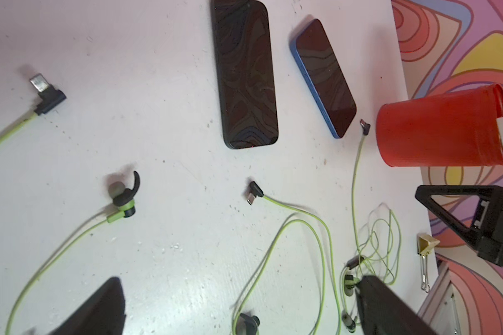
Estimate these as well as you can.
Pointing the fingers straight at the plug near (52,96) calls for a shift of 5 inches left and 1 inch up.
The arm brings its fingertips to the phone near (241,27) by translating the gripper 0 inches right, 2 inches up and 10 inches forward.
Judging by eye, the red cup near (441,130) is 16 inches from the camera.
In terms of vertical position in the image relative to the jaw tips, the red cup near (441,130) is further up.
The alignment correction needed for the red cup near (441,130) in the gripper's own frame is 11 inches right and 3 inches down.
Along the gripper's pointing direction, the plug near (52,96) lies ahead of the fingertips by 4 inches.
